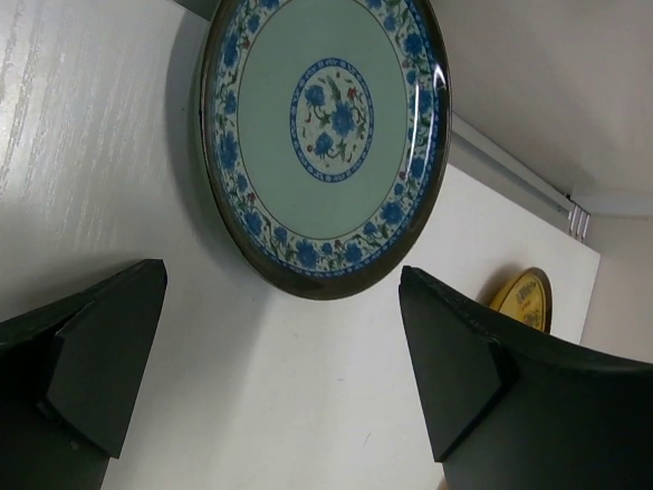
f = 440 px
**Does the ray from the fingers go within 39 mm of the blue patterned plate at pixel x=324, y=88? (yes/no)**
Yes.

